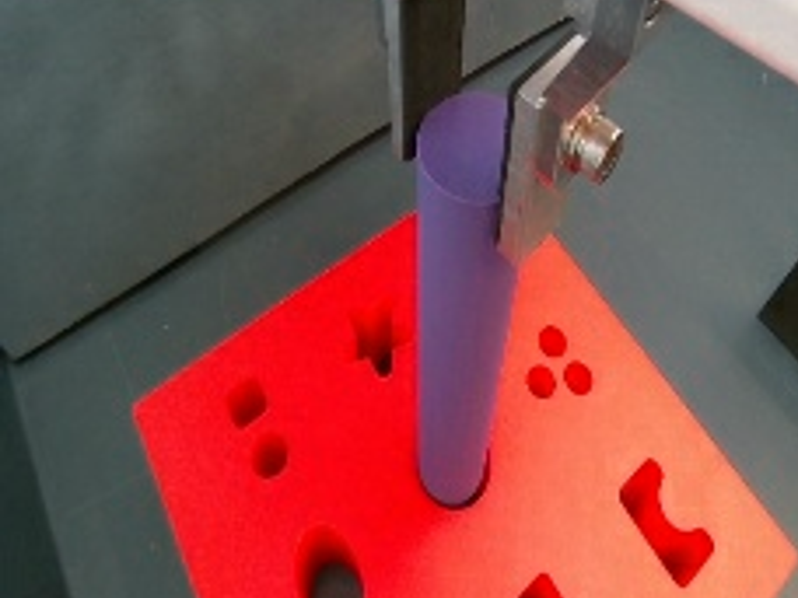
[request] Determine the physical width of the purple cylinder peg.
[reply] 2.7 cm
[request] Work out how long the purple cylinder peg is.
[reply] 14.7 cm
